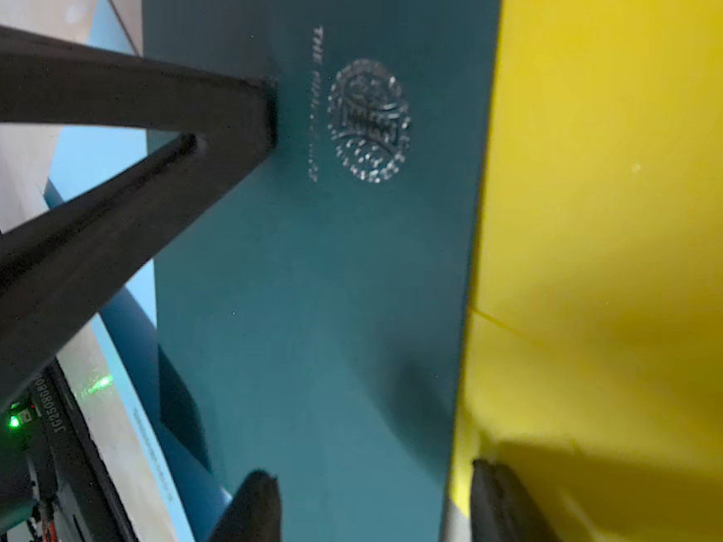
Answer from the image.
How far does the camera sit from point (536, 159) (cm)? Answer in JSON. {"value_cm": 7.3}
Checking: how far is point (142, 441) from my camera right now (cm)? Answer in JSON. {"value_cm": 21.3}
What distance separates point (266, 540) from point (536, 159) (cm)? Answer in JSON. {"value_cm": 6.6}
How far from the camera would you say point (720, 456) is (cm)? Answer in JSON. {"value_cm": 6.9}
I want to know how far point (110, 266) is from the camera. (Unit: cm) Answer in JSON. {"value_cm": 10.3}
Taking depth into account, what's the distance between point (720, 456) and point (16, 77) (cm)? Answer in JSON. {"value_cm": 10.6}
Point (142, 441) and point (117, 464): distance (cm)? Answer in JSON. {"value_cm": 3.9}
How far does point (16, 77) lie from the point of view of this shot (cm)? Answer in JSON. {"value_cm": 8.1}
